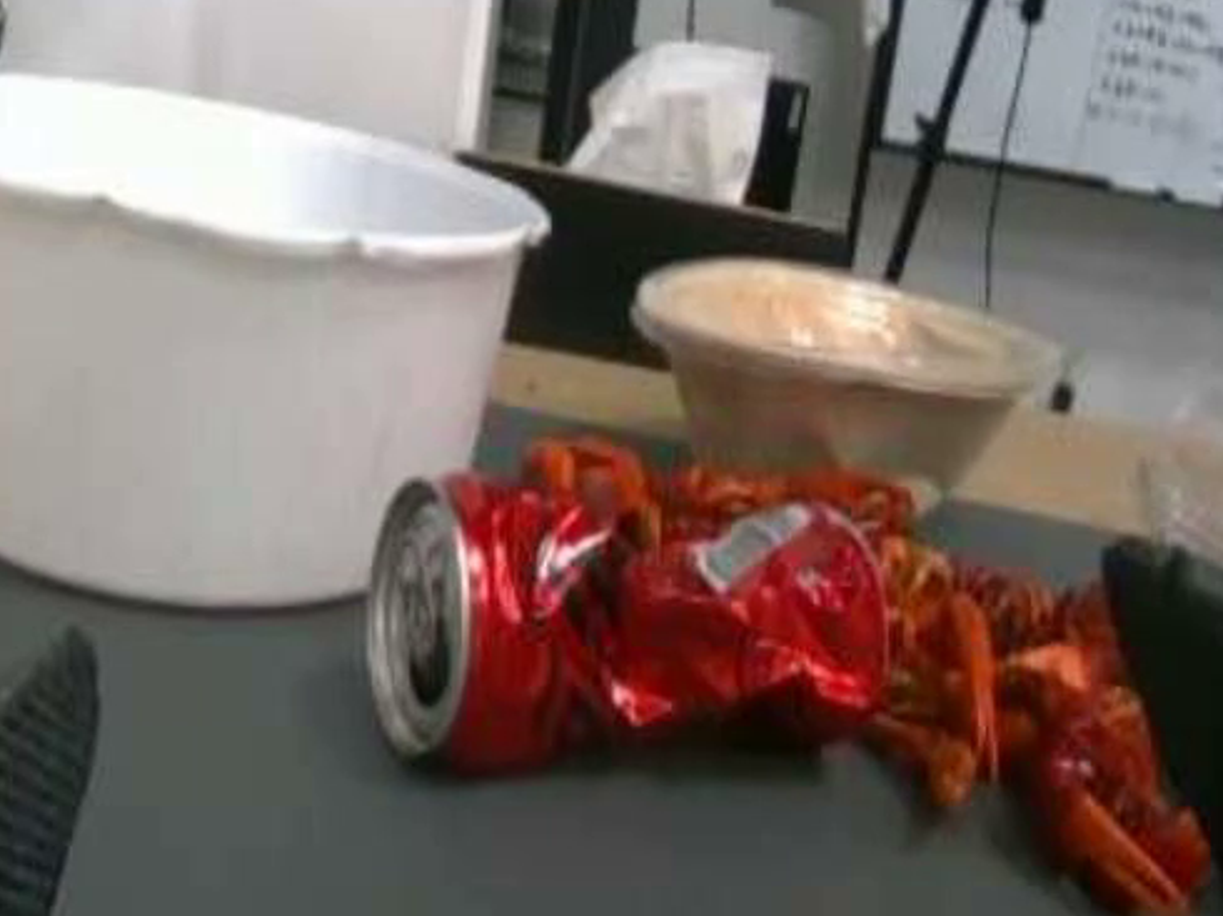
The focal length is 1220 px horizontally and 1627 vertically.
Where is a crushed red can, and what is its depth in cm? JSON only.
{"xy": [530, 635], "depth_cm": 28.2}
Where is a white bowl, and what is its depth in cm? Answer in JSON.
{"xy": [188, 328], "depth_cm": 31.0}
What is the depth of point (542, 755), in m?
0.300
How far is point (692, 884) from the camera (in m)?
0.276
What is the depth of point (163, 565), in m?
0.336
